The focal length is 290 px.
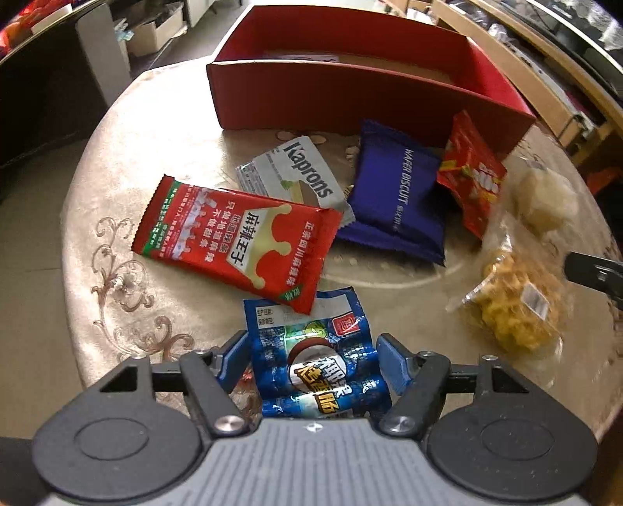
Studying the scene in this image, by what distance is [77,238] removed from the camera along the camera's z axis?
17.1 centimetres

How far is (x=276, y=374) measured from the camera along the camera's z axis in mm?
129

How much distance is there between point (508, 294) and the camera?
0.502ft

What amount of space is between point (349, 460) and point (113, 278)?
0.610ft

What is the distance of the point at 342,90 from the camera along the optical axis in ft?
0.59

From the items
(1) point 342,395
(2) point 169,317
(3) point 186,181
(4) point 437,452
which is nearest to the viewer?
(4) point 437,452

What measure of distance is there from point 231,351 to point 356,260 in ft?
0.33

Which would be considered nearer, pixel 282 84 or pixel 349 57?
pixel 282 84

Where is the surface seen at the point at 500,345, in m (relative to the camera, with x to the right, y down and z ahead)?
(0.127, 0.051, 0.163)

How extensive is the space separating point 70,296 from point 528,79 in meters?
0.70

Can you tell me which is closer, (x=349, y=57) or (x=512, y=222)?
(x=512, y=222)

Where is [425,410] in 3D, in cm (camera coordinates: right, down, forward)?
(2.9, 3.6, 6.5)

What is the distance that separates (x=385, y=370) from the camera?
12.1cm

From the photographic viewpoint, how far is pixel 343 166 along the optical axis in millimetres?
208

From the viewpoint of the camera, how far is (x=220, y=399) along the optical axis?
69mm

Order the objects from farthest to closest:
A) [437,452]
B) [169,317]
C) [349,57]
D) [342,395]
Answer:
[349,57] > [169,317] > [342,395] > [437,452]

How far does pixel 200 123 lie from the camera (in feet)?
0.71

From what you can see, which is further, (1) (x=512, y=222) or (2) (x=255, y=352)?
(1) (x=512, y=222)

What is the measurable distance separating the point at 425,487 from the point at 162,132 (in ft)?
0.94

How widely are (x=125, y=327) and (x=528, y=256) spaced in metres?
0.27

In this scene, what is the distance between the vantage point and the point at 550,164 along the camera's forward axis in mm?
246

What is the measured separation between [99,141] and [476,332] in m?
0.37

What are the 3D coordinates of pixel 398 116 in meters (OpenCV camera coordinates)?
(0.065, -0.121, 0.198)
